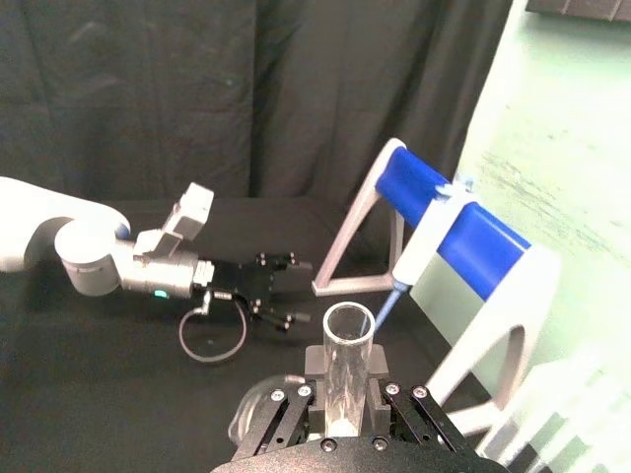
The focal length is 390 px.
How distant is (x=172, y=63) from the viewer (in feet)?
2.287

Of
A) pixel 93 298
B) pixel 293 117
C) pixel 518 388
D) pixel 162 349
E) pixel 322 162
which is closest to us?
pixel 518 388

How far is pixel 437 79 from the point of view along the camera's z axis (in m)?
0.802

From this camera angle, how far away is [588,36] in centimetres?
65.1

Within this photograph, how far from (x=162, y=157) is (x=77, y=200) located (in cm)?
34.7

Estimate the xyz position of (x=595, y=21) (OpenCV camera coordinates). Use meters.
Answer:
(0.467, -0.359, 0.640)

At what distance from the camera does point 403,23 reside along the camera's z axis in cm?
76.3

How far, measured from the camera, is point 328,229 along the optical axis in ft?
2.815

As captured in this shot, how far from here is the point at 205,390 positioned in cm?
48.0

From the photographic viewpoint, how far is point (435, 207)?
0.417 metres

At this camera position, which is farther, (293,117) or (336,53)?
(293,117)

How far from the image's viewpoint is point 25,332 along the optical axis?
19.81 inches

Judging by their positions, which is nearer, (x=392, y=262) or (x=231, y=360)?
(x=231, y=360)

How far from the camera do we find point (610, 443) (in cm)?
29.3

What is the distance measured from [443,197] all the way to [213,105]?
1.741ft

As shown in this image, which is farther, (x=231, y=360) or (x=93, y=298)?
(x=93, y=298)

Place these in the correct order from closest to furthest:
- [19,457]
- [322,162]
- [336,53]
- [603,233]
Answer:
[19,457]
[603,233]
[336,53]
[322,162]

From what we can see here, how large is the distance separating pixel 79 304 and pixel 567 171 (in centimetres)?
84.6

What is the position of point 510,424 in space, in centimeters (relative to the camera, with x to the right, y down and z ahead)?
(19.0, 18.2, 37.5)

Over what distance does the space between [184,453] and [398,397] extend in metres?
0.372

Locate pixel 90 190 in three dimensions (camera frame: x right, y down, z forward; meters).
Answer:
(-0.466, -0.097, 0.801)

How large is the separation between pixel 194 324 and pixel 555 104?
29.13 inches

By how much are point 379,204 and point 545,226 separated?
377mm
